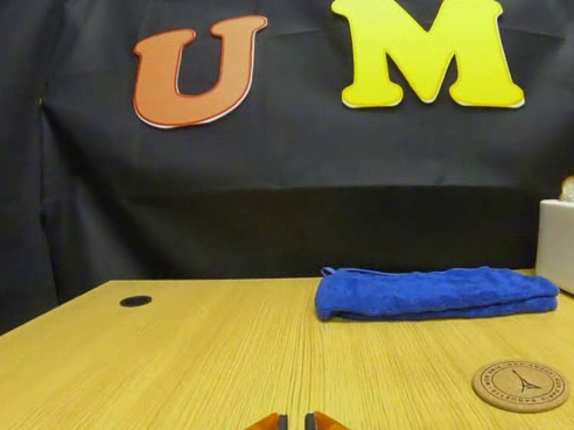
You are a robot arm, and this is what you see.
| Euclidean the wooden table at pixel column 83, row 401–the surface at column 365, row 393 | 24.5 cm. |
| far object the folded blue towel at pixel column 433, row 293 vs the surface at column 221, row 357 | The folded blue towel at pixel column 433, row 293. |
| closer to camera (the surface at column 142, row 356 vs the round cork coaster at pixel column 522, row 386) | The round cork coaster at pixel column 522, row 386. |
